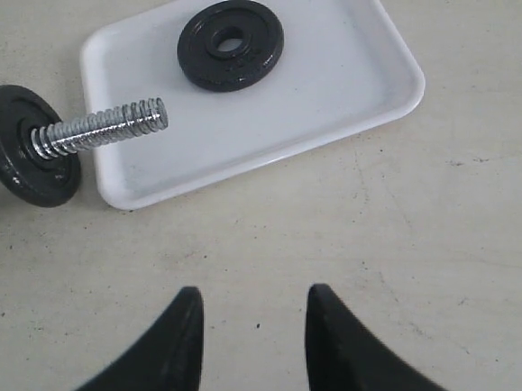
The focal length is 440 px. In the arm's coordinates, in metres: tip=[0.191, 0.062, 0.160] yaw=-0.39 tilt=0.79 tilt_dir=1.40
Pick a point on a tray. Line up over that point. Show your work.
Tray: at (346, 77)
Going straight down, the gripper lands at: (308, 358)
Error right in the picture ≈ 0.037 m
Error up in the picture ≈ 0.212 m
Picture right, in the arm's axes = (cos(yaw), sin(yaw)) = (cos(-0.39), sin(-0.39)) = (0.925, -0.380)
Picture up, in the arm's axes = (-sin(yaw), cos(yaw)) = (0.380, 0.925)
Move = error right × picture right + error up × picture up = 0.037 × (0.925, -0.380) + 0.212 × (0.380, 0.925) = (0.115, 0.182) m
Goal = tip + move = (0.191, 0.062) + (0.115, 0.182) = (0.306, 0.244) m
Distance to move = √(0.115² + 0.182²) = 0.215 m
Already lined up (within 0.02 m)? 0.215 ≥ 0.02, so no
